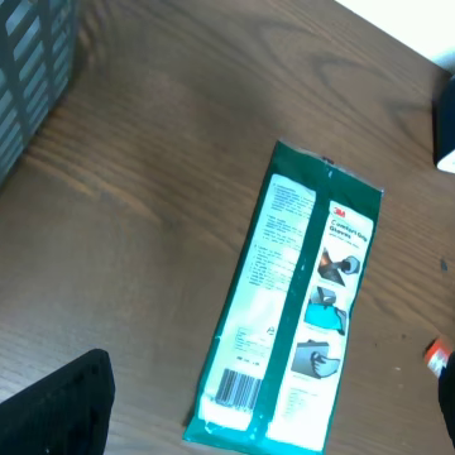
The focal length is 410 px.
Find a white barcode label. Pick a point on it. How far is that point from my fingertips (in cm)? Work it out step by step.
Where the fingertips would meet: at (269, 373), depth ≈ 9.5 cm
White barcode label: at (238, 391), depth ≈ 36.6 cm
Ahead = object depth - fingertip depth = 36.6 - 9.5 = 27.1 cm
Right of the fingertips ≈ -3.1 cm
Down from the fingertips ≈ 11.2 cm
Straight-line distance = √(ahead² + right² + down²) = √(27.1² + (-3.1)² + 11.2²) = 29.5 cm
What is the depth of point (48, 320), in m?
0.33
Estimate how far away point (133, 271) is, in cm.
36.5
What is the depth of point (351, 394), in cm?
41.9
